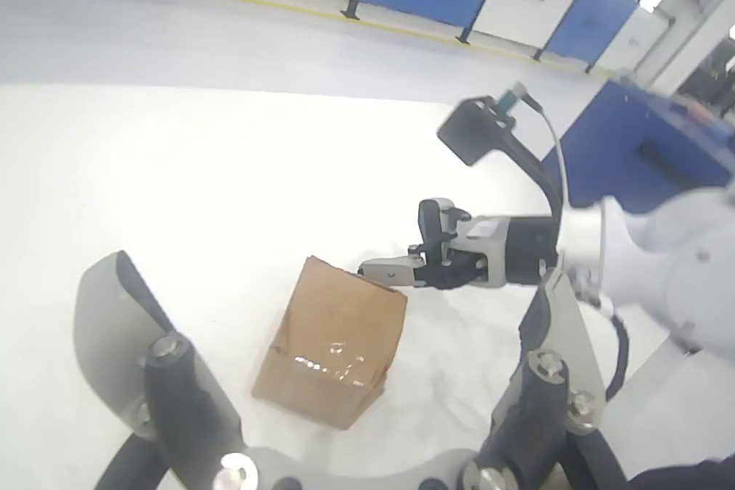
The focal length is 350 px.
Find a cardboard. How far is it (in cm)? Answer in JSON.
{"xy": [334, 347], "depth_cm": 21.8}
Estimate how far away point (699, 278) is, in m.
0.198
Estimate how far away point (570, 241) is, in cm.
23.2
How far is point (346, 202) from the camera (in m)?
0.447
